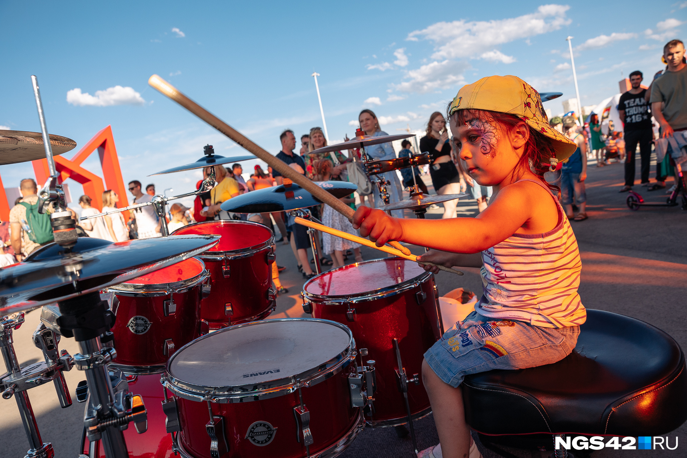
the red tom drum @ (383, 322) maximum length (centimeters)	37.4
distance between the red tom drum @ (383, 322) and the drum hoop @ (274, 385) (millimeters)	345
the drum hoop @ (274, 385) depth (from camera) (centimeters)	79.7
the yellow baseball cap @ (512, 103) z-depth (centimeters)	80.3
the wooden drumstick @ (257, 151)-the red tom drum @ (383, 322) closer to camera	wooden drumstick
